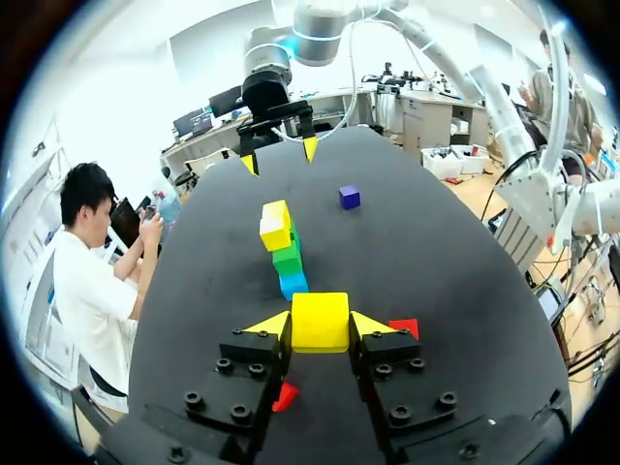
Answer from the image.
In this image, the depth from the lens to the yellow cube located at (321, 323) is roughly 10.1cm.
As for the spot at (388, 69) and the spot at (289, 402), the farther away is the spot at (388, 69).
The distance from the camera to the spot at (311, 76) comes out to 219.4cm.
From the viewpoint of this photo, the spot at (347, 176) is 45.9cm away.
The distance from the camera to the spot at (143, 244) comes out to 59.7cm.
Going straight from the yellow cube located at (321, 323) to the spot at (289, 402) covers 14.6cm.
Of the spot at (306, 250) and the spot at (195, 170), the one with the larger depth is the spot at (195, 170).
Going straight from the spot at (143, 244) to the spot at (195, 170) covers 109.6cm.
